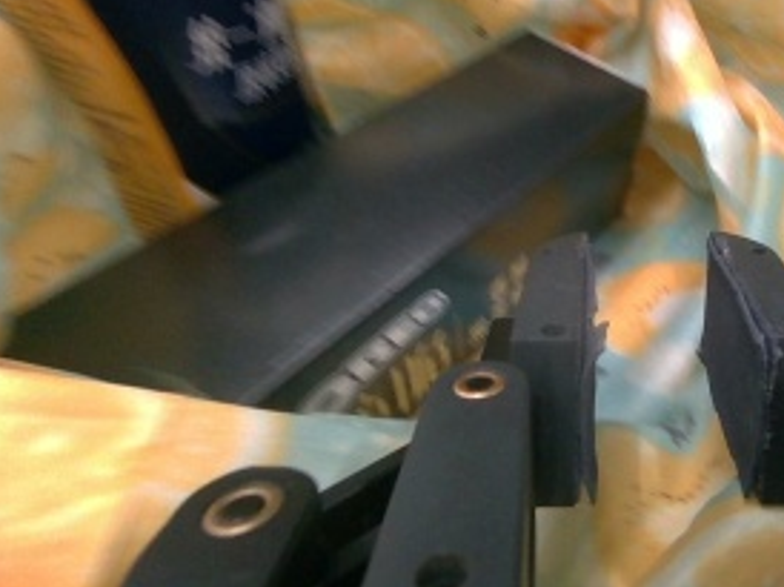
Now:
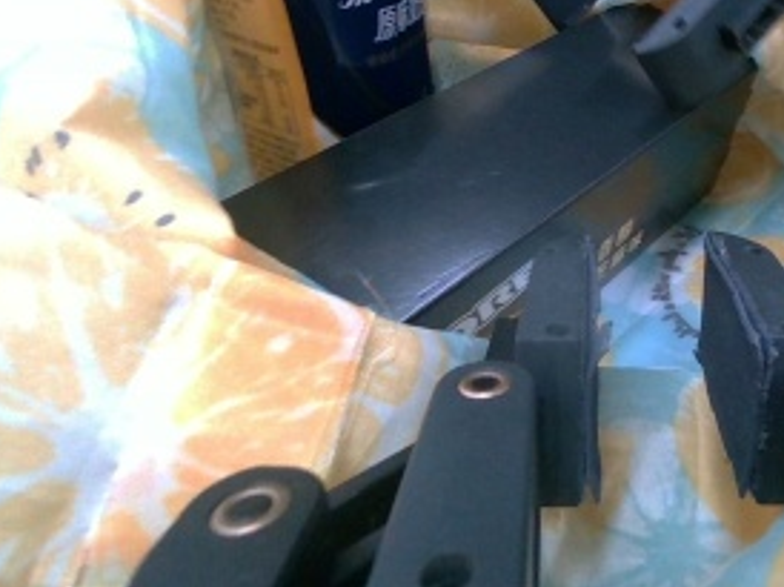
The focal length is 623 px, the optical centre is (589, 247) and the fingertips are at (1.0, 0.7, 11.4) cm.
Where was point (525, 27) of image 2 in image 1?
[418, 70]
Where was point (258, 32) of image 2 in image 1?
[112, 102]
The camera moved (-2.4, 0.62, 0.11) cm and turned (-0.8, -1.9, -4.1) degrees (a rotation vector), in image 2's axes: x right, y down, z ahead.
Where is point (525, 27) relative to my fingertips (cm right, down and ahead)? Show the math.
Same point in image 1: (418, 70)
Lens distortion: small
With the camera's turn undone = (418, 70) rotated by (0.8, 1.9, 4.1) degrees = (453, 51)
Disparity in x = 453 - 525 = -72 px
Pixels from centre = 453 - 589 = -136 px
Depth = (focal length × move right - pixels from centre × move ahead) / disparity = (623 × (-2.4) - (-136) × 0.11) / (-72) = (-1495.2 - (-14.96)) / (-72) = -1480.24 / (-72) = 20.6 cm
Right of the camera = (x - centre x) × depth / focal length = (525 - 589) × 20.6 / 623 = -2.1 cm
Down from the camera = (y - centre y) × depth / focal length = (27 - 247) × 20.6 / 623 = -7.3 cm
From the fingertips = (right, down, depth) - fingertips = (-2.1, -7.3, 20.6) - (1.0, 0.7, 11.4) = (-3.1, -8.0, 9.2) cm
Is that point where the fingertips would close? no
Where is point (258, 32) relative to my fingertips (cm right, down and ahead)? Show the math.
Same point in image 1: (112, 102)
Lens distortion: small
With the camera's turn undone = (112, 102) rotated by (0.8, 1.9, 4.1) degrees = (154, 64)
Disparity in x = 154 - 258 = -104 px
Pixels from centre = 154 - 589 = -435 px
Depth = (focal length × move right - pixels from centre × move ahead) / disparity = (623 × (-2.4) - (-435) × 0.11) / (-104) = (-1495.2 - (-47.85)) / (-104) = -1447.35 / (-104) = 13.9 cm
Right of the camera = (x - centre x) × depth / focal length = (258 - 589) × 13.9 / 623 = -7.4 cm
Down from the camera = (y - centre y) × depth / focal length = (32 - 247) × 13.9 / 623 = -4.8 cm
From the fingertips = (right, down, depth) - fingertips = (-7.4, -4.8, 13.9) - (1.0, 0.7, 11.4) = (-8.4, -5.5, 2.5) cm
Is that point where the fingertips would close? no
